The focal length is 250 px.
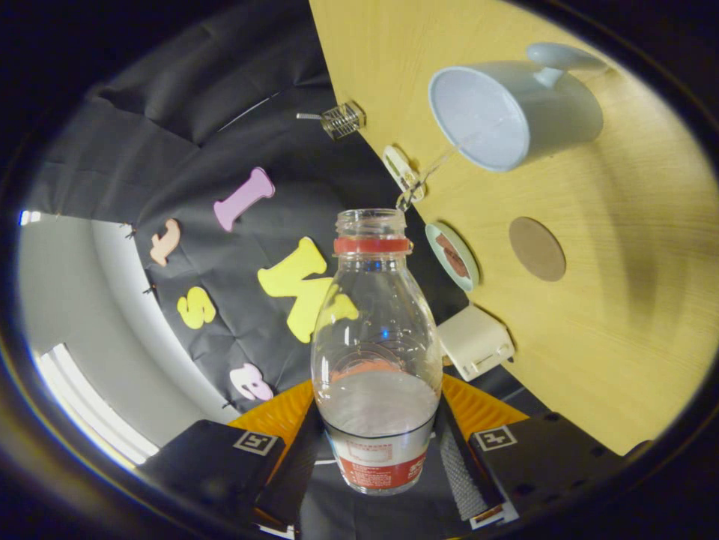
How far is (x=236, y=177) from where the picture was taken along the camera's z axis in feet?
2.686

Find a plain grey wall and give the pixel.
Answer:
(64, 301)

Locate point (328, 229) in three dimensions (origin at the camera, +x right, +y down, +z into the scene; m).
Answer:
(-0.103, -0.152, 0.796)

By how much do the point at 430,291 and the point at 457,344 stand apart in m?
0.271

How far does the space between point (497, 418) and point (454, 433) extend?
0.021m

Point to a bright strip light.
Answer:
(93,403)

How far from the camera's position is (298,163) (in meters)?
0.774

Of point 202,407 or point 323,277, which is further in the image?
point 202,407

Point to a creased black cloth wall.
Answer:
(203, 121)

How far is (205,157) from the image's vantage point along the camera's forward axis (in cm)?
81.6

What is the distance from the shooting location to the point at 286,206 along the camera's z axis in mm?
806

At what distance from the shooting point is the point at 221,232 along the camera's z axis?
34.26 inches

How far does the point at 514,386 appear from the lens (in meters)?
0.798

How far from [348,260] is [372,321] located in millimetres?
31

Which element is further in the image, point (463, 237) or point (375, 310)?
point (463, 237)

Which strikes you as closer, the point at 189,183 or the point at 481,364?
the point at 481,364

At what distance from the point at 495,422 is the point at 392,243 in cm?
10.0

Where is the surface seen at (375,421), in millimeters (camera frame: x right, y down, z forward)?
(6, 74, 86)

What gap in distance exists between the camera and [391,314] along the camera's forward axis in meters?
0.094

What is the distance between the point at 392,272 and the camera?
0.331ft
